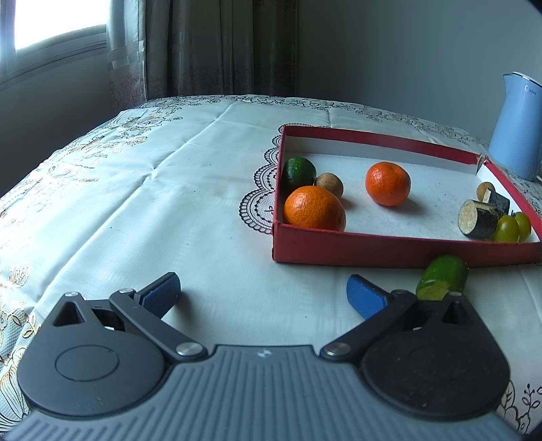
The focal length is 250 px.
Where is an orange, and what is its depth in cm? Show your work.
Pixel: (311, 207)
Edge pixels: (284, 204), (344, 210)
Size in pixels = √((344 - 284)² + (210 - 204)²) = 60 px
Actual size ≈ 3.9 cm
Depth = focal length · actual size / size in pixels = 250 · 3.9 / 60 = 16.2 cm
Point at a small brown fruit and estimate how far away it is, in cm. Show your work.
Pixel: (328, 181)
Edge pixels: (318, 176), (343, 190)
Size in pixels = √((343 - 318)² + (190 - 176)²) = 29 px
Actual size ≈ 2.4 cm
Depth = focal length · actual size / size in pixels = 250 · 2.4 / 29 = 20.7 cm
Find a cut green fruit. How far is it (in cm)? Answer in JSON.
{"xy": [444, 276], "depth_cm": 12.0}
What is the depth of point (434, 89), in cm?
83.4
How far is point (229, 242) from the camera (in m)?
0.182
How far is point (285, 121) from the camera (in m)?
0.409
